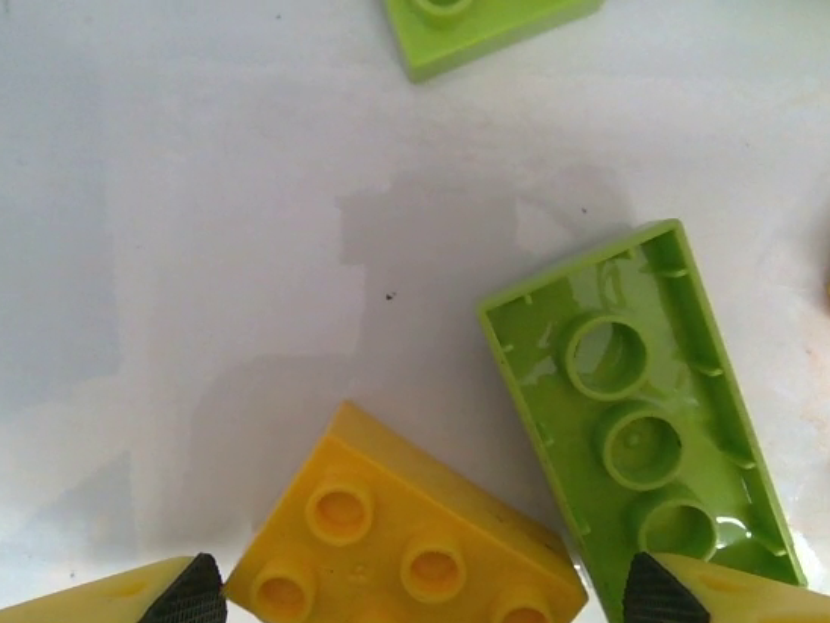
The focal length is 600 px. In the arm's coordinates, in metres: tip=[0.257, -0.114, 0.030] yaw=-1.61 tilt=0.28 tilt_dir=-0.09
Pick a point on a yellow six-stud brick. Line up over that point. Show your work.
Yellow six-stud brick: pixel (412, 575)
Going straight down, the gripper lands at: (422, 585)
Gap right in the image ≈ -0.002 m
Gap up in the image ≈ 0.005 m
Image right, in the arm's axes = (cos(yaw), sin(yaw)) = (cos(-1.61), sin(-1.61)) = (-0.039, -0.999)
Image up, in the arm's axes = (-sin(yaw), cos(yaw)) = (0.999, -0.039)
Move = gap right × image right + gap up × image up = -0.002 × (-0.039, -0.999) + 0.005 × (0.999, -0.039) = (0.005, 0.002) m
Goal = tip + move = (0.257, -0.114) + (0.005, 0.002) = (0.262, -0.112) m
Distance to move = √(0.005² + 0.002²) = 0.005 m
Lined up already (within 0.02 m)? 0.005 < 0.02, so yes
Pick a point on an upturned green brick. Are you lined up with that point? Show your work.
Upturned green brick: pixel (639, 440)
Going straight down, the gripper lands at: (422, 585)
Gap right in the image ≈ 0.034 m
Gap up in the image ≈ 0.022 m
Image right, in the arm's axes = (cos(yaw), sin(yaw)) = (cos(-1.61), sin(-1.61)) = (-0.039, -0.999)
Image up, in the arm's axes = (-sin(yaw), cos(yaw)) = (0.999, -0.039)
Move = gap right × image right + gap up × image up = 0.034 × (-0.039, -0.999) + 0.022 × (0.999, -0.039) = (0.021, -0.035) m
Goal = tip + move = (0.257, -0.114) + (0.021, -0.035) = (0.278, -0.149) m
Distance to move = √(0.021² + (-0.035)²) = 0.041 m
Lined up (within 0.02 m)? 0.041 ≥ 0.02, so no
